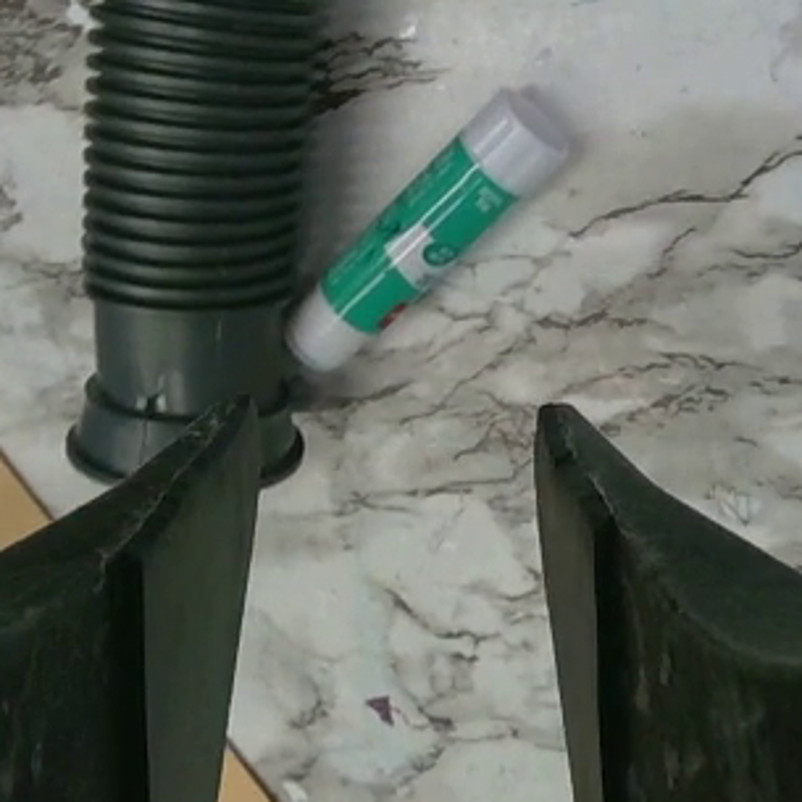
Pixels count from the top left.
Edge to edge, the green glue stick spans 0.018m.
The actual length of the green glue stick is close to 0.078m.
The camera sees the green glue stick at a depth of 0.208m.
